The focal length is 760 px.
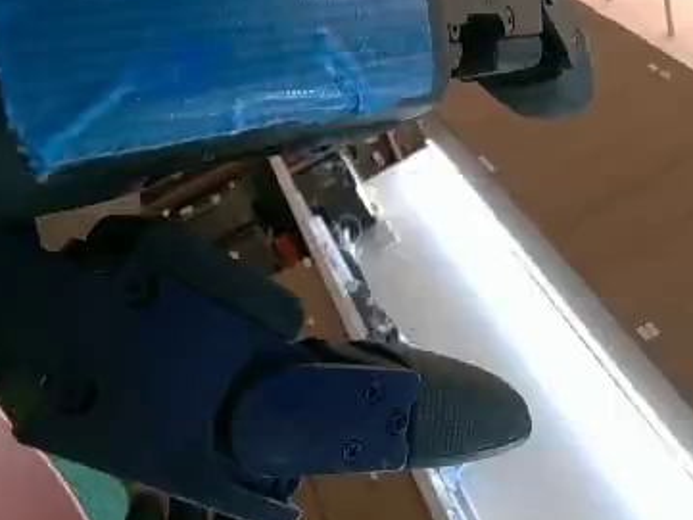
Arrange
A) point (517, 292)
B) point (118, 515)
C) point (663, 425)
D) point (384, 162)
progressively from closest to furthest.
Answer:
1. point (118, 515)
2. point (663, 425)
3. point (517, 292)
4. point (384, 162)

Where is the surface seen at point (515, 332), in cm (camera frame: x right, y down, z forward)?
(56.2, 24.2, 245.9)

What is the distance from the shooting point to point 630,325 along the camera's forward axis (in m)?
2.084

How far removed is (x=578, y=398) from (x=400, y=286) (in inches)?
35.25

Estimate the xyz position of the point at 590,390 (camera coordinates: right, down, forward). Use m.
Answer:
(0.723, 0.388, 2.171)

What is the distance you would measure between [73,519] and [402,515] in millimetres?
1609

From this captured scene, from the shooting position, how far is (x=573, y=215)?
8.067 feet

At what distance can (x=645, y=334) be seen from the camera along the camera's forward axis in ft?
6.689

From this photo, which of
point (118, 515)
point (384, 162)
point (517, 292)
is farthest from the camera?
point (384, 162)

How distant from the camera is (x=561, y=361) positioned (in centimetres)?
228.9

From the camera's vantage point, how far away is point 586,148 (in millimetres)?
2640

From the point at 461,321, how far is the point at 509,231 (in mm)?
359

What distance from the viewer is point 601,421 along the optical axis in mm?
2092

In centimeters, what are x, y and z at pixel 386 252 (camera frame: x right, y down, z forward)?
(16.8, -3.2, 303.1)

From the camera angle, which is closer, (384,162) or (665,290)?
(665,290)

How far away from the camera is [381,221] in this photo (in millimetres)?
3118

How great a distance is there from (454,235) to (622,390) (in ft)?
3.433

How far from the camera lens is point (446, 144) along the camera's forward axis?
3.011m

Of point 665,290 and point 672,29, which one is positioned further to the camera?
point 672,29

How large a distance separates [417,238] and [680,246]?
110.3 cm

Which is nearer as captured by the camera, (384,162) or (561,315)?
(561,315)

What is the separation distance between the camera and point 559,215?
2.486m

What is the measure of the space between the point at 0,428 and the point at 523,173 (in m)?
2.515
